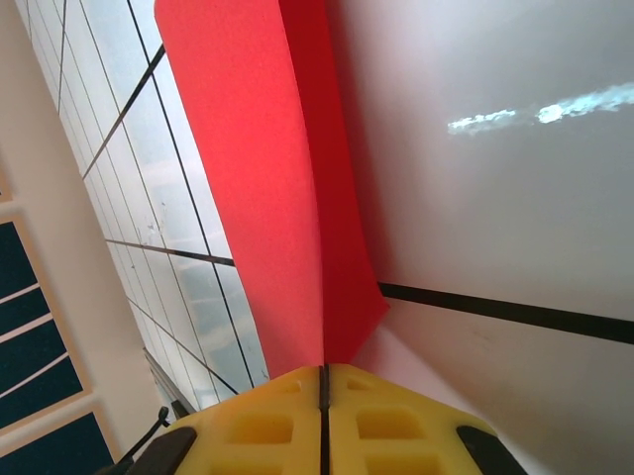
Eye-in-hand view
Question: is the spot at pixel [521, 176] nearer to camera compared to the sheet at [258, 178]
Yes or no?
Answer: yes

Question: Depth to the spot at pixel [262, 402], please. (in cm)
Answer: It's roughly 7.2 cm from the lens.

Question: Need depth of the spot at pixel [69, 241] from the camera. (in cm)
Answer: Roughly 64.0 cm.

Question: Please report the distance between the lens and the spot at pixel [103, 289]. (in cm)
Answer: 66.8 cm or so.

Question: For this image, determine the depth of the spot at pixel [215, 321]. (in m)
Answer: Looks like 0.248 m.

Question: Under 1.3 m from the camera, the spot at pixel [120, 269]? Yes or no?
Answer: yes

